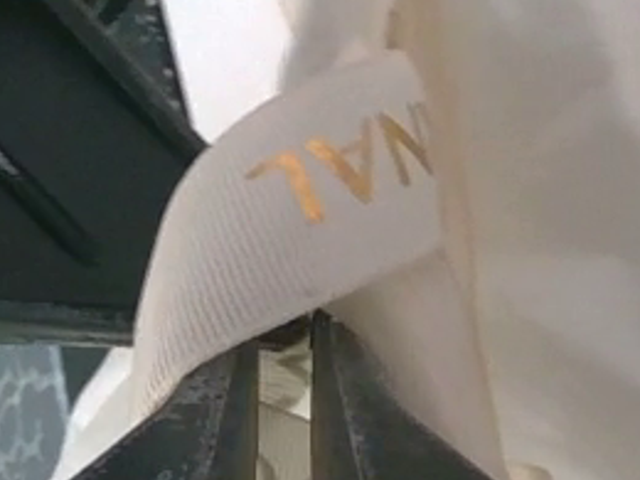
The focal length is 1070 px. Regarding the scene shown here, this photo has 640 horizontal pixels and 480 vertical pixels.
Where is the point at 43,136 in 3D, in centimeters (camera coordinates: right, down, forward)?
(-4.1, -1.5, 15.6)

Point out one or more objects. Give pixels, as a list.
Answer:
- ribbon strand [301,208]

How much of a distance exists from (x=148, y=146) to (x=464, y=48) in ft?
0.365

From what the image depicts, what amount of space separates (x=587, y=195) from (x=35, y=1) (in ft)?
0.394

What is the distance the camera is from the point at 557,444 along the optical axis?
0.736 feet

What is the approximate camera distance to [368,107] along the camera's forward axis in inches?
6.09

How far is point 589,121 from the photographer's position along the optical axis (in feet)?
0.726

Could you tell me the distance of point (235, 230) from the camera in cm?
14.0

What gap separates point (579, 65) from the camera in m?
0.222

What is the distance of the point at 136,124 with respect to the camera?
15.9cm

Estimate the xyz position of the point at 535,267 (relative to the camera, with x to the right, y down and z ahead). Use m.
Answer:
(0.047, 0.006, 0.232)

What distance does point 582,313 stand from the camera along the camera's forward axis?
0.730 ft

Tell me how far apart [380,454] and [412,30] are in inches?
7.02

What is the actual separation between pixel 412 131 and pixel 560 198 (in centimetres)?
8.0

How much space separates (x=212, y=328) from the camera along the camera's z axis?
0.131 metres
